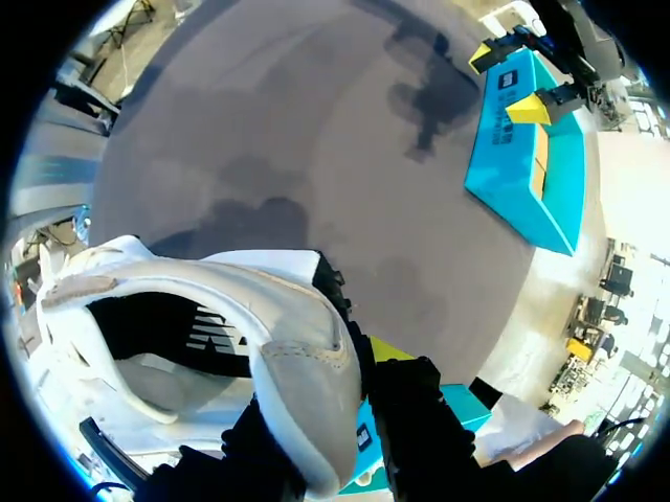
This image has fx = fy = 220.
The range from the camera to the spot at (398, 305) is three hundred fifty-six millimetres.
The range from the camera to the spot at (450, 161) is three hundred twenty millimetres.
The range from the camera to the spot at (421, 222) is three hundred thirty-one millimetres.
